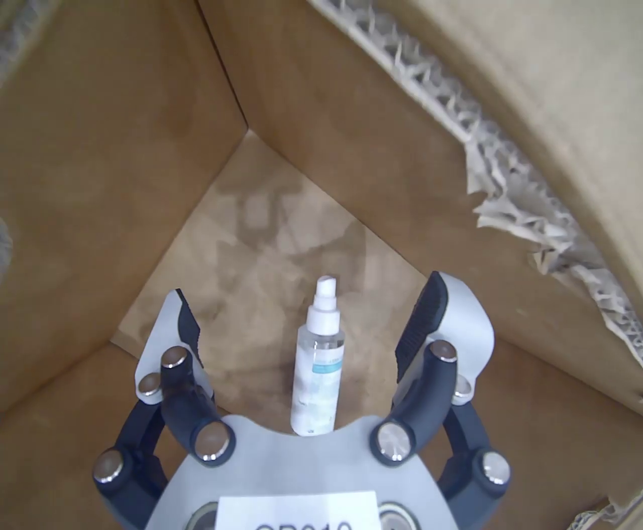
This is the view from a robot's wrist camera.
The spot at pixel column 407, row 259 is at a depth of 213 mm.
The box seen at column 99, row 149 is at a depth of 83 mm.
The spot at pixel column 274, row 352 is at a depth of 222 mm.
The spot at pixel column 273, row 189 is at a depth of 198 mm.
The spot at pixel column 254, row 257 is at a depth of 207 mm.
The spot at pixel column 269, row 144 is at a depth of 186 mm.
